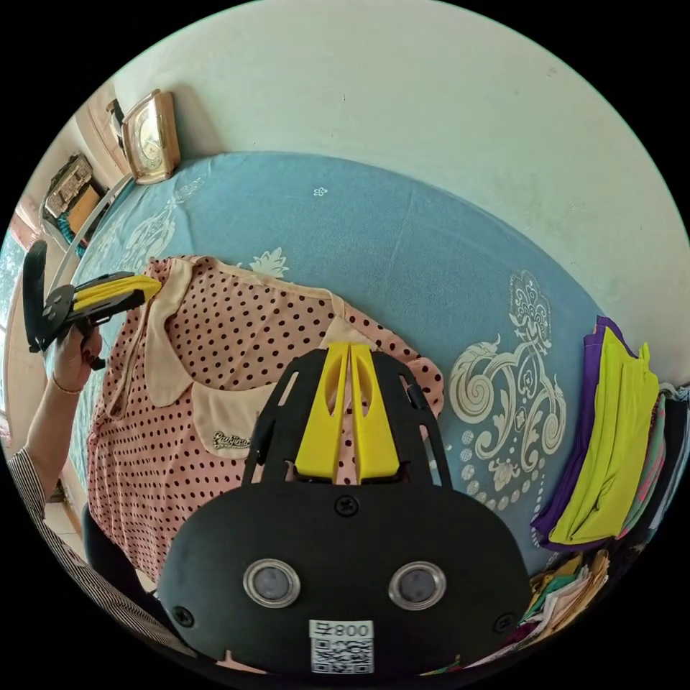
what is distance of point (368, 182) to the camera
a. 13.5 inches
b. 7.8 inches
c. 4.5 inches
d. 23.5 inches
a
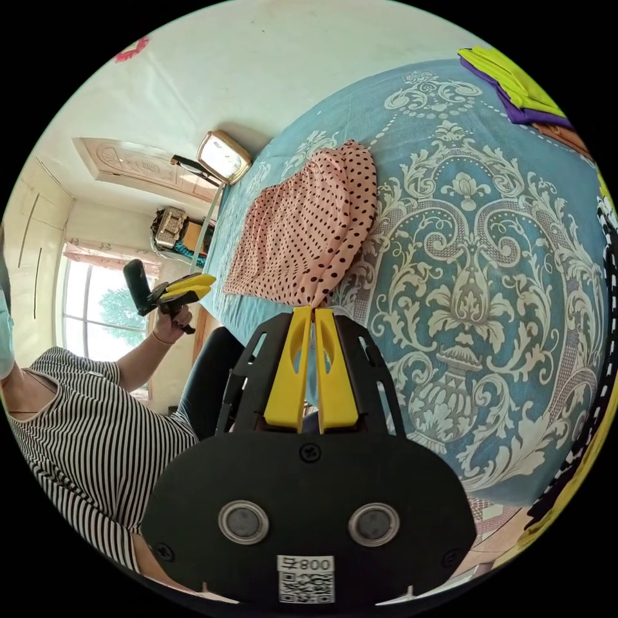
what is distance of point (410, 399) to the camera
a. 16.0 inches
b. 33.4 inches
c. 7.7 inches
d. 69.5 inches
c
